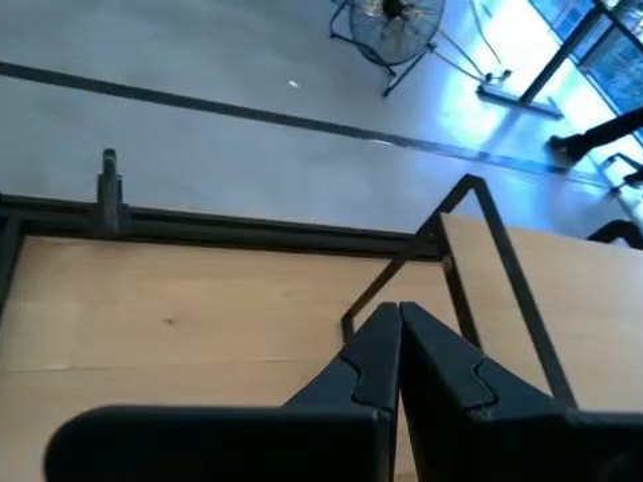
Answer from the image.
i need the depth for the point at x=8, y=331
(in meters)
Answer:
0.3 m
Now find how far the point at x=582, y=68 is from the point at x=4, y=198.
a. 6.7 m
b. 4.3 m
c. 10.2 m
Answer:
b. 4.3 m
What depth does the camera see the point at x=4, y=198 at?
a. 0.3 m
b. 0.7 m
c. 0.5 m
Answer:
a. 0.3 m
